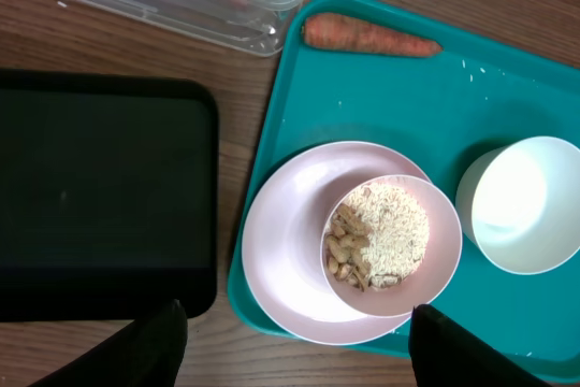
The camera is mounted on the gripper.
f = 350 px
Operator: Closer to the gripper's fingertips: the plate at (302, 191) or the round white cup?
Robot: the plate
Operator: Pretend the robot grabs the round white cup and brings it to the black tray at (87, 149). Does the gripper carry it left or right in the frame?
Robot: left
